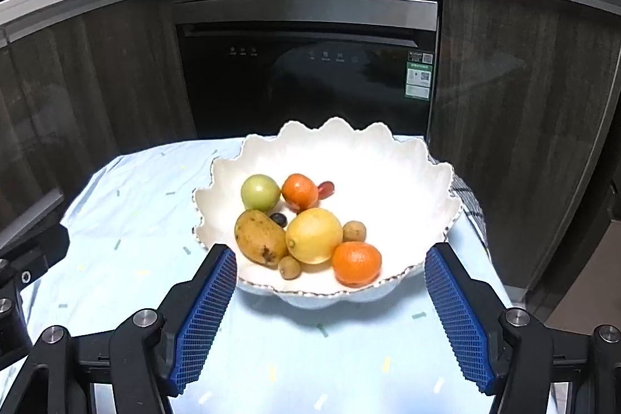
A straight line from the white scalloped bowl at column 388, row 184 to the big yellow fruit at column 314, row 235 would be 15cm long.
Measured from the camera, the big yellow fruit at column 314, row 235 is 31cm away.
The white scalloped bowl has a depth from the camera of 43cm.
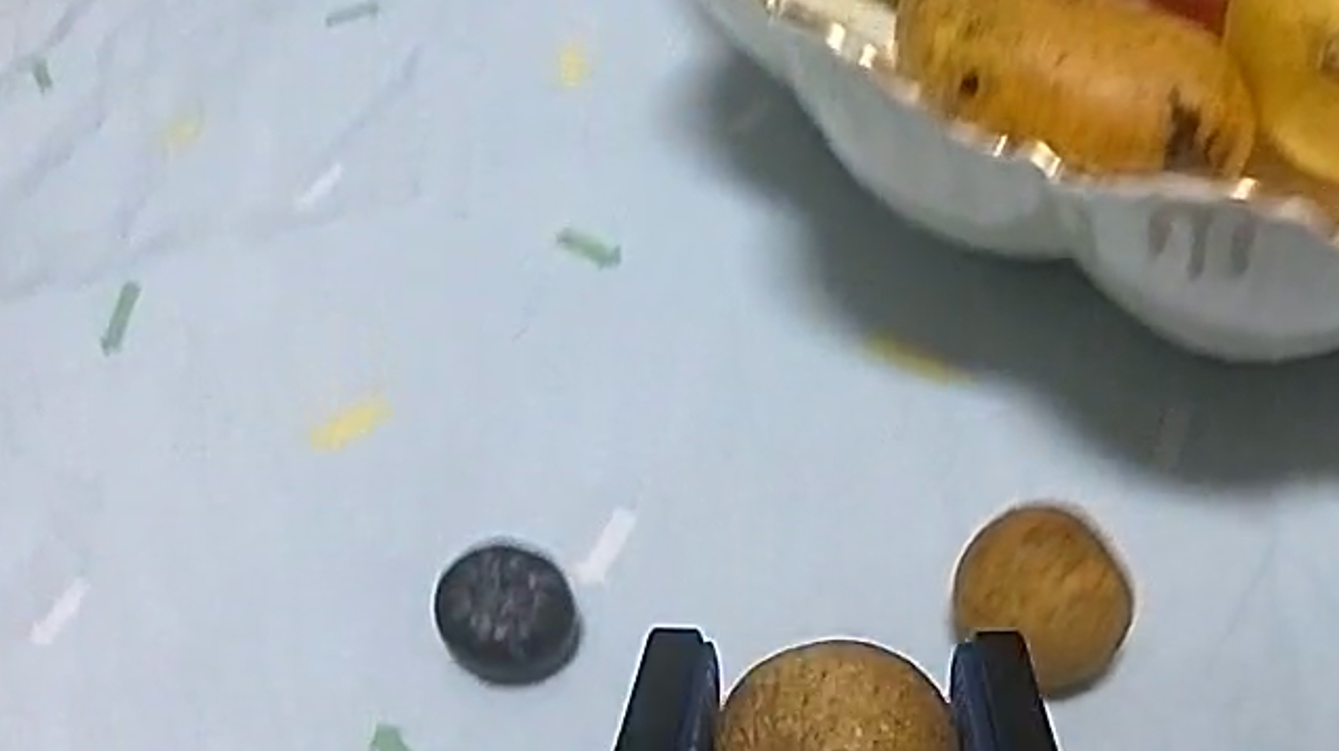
A straight line from the blueberry at column 504, row 605 to the cloth at column 317, row 217 would be 12cm long.
Measured from the camera, the blueberry is 18cm away.
The cloth at column 317, row 217 has a depth from the camera of 25cm.
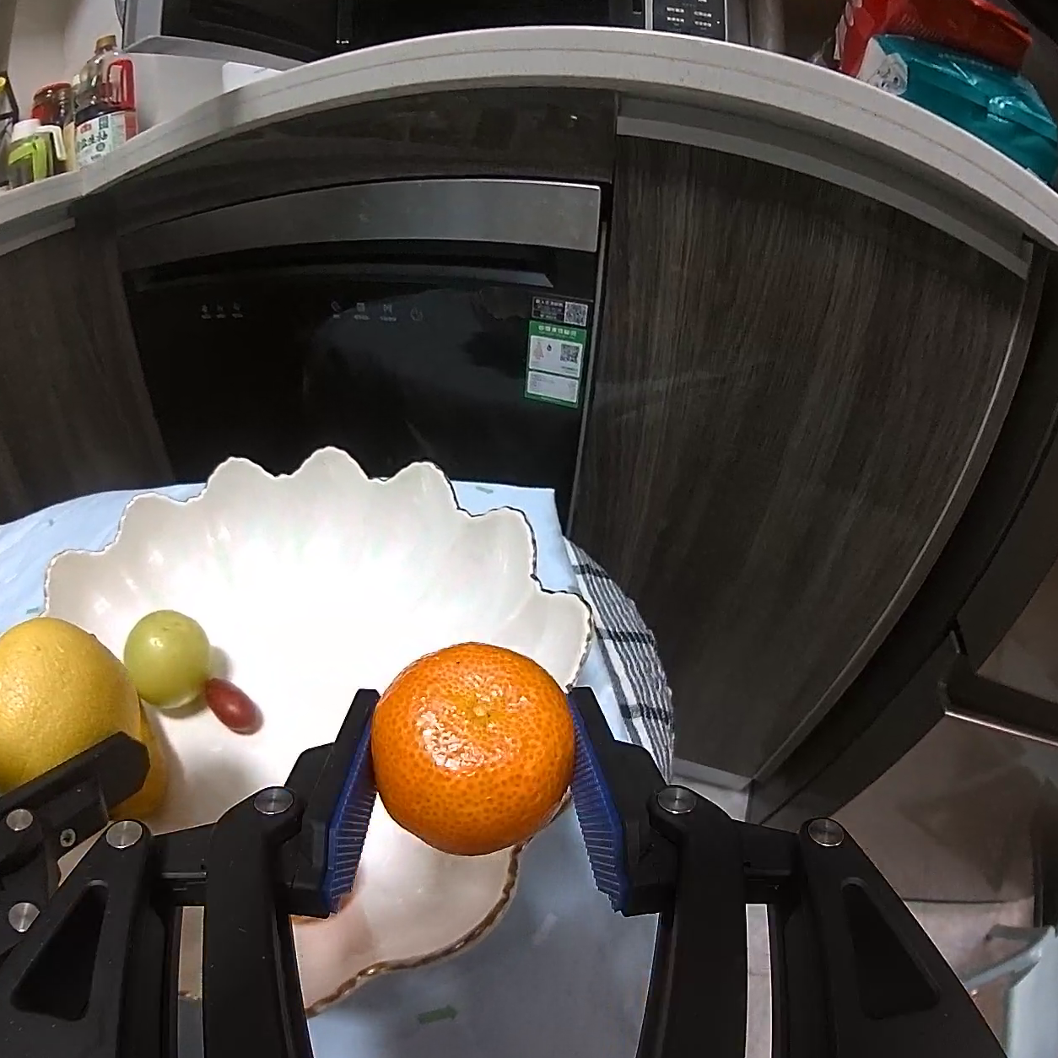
A straight line from the green fruit at column 167, row 655 to the mandarin at column 472, row 731 would be 18cm long.
Measured from the camera, the green fruit is 21cm away.
The mandarin at column 472, row 731 has a depth from the camera of 9cm.
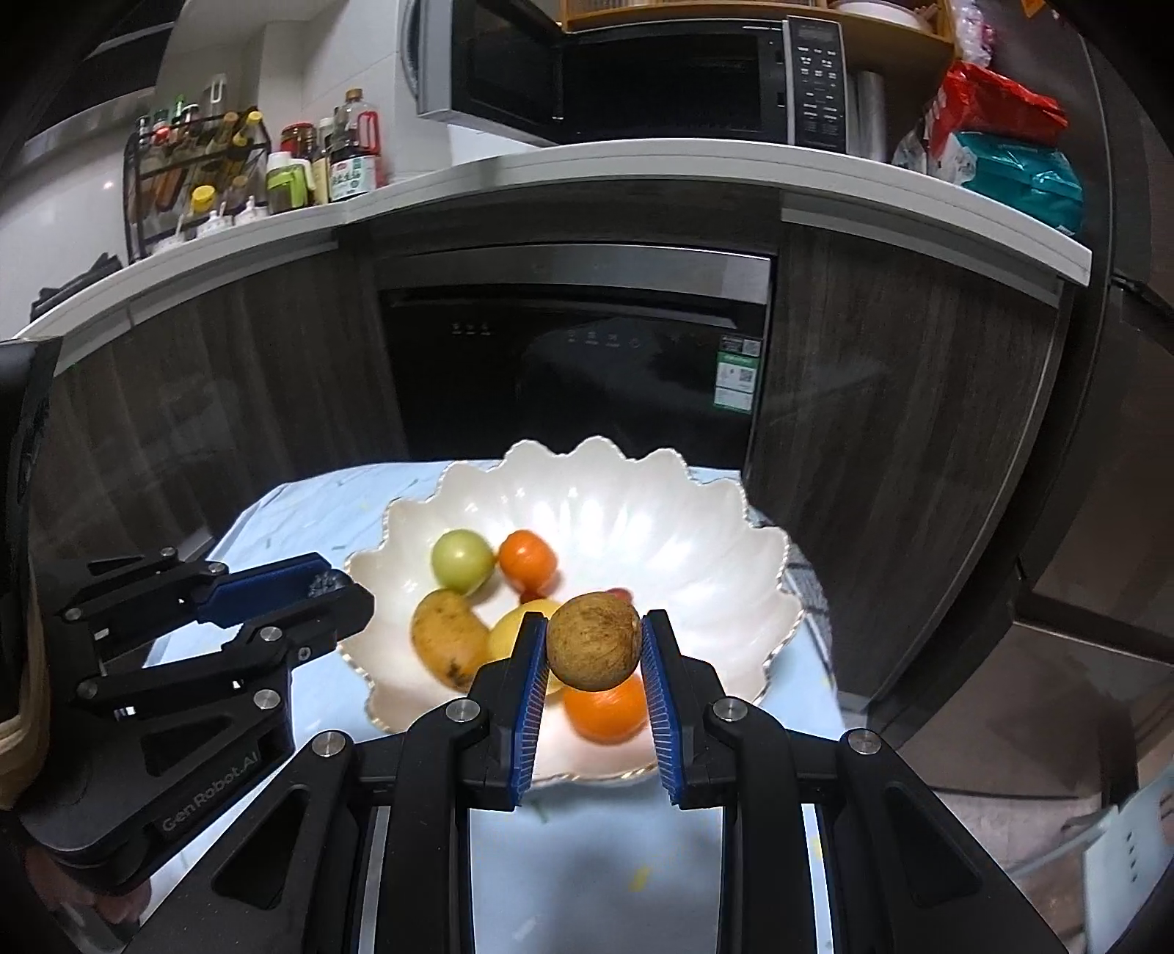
A straight line from the big yellow fruit at column 499, row 630 to the small brown longan at column 593, row 634 would be 15cm long.
Measured from the camera, the small brown longan at column 593, row 634 is 11cm away.
The big yellow fruit at column 499, row 630 has a depth from the camera of 24cm.
